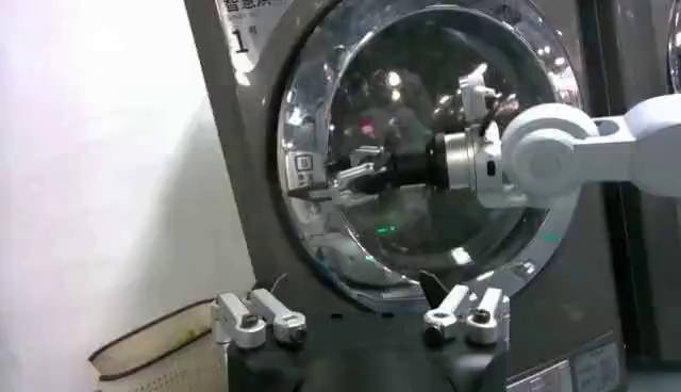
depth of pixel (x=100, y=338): 4 feet
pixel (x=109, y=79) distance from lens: 4 feet
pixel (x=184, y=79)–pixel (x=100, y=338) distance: 3 feet
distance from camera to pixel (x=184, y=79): 4 feet
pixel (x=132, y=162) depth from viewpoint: 4 feet
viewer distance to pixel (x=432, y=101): 2 feet
